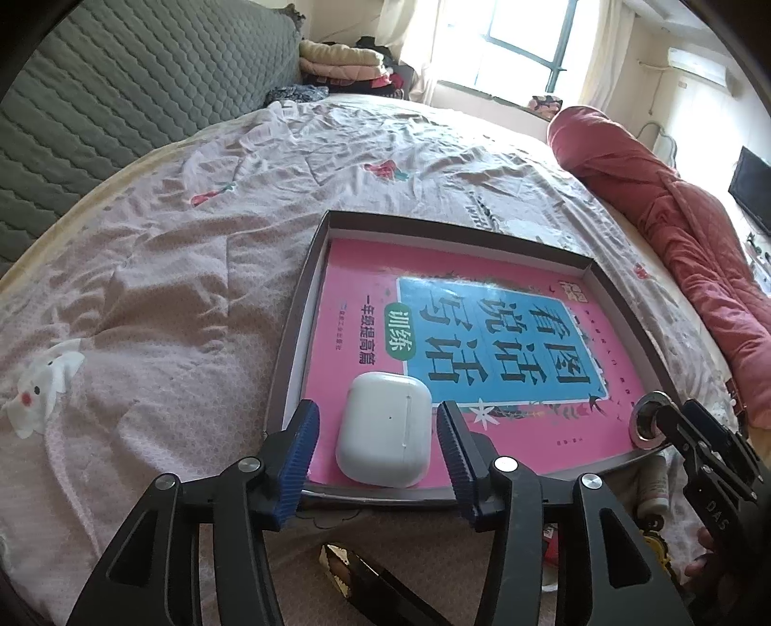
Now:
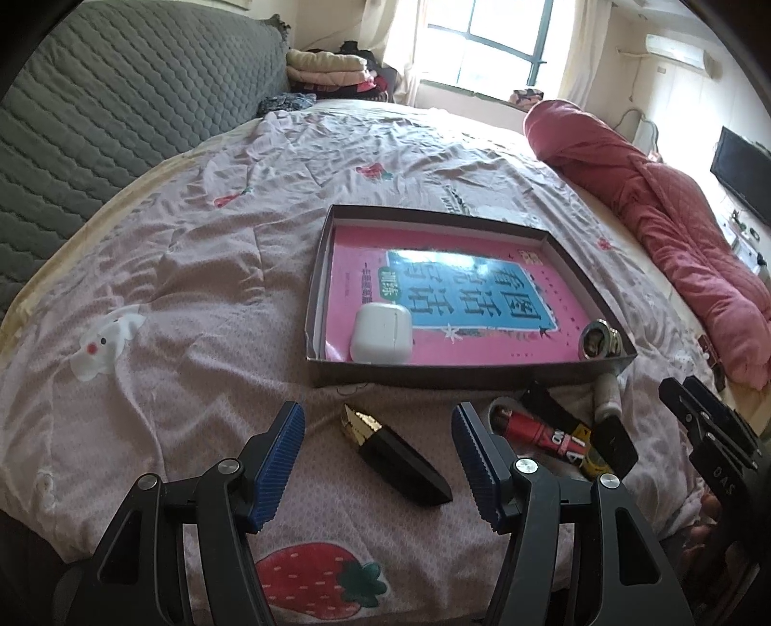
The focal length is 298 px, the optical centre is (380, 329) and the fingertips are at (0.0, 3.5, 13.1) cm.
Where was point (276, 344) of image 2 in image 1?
[233, 425]
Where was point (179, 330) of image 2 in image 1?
[112, 388]
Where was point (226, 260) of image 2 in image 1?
[181, 286]
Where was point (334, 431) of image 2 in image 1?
[309, 569]
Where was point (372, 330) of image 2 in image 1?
[371, 427]
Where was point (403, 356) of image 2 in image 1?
[416, 471]
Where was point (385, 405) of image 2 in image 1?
[382, 540]
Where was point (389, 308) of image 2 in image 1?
[398, 385]
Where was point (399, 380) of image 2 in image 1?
[407, 506]
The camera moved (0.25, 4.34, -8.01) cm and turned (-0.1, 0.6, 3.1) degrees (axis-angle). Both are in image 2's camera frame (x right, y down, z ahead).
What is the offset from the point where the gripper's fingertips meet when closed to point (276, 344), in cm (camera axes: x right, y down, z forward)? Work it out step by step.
In image 1: (233, 425)
Lens distortion: too large to triangulate
Estimated depth ~ 21.8 cm
Right of the camera ~ -7.9 cm
Down from the camera ~ 1.1 cm
Offset = (right, down, depth) - fingertips = (-7.9, 1.1, 21.8) - (0.0, 3.5, 13.1) = (-7.9, -2.4, 8.7) cm
Would the fingertips close on that exact spot? no
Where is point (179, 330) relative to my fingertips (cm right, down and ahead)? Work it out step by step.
In image 1: (112, 388)
Lens distortion: too large to triangulate
Estimated depth ~ 20.1 cm
Right of the camera ~ -16.3 cm
Down from the camera ~ 0.0 cm
Offset = (right, down, depth) - fingertips = (-16.3, 0.0, 20.1) - (0.0, 3.5, 13.1) = (-16.3, -3.5, 7.0) cm
Would the fingertips close on that exact spot? no
